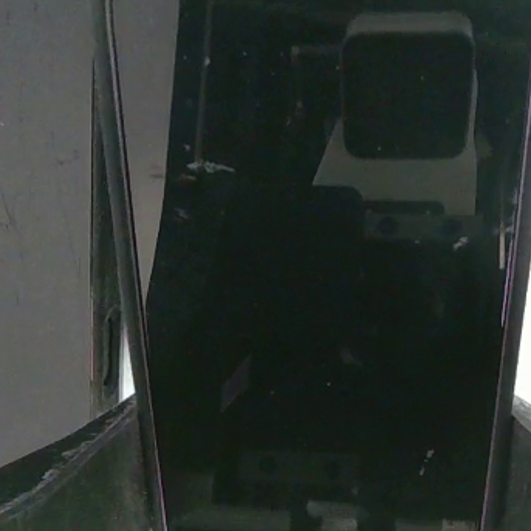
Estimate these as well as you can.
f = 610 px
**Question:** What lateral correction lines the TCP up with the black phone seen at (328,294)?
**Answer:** Right by 0.1 centimetres

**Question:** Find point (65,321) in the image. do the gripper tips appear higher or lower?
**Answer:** Lower

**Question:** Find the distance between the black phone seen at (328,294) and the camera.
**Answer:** Roughly 11.2 centimetres

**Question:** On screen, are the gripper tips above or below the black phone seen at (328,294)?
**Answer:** Below

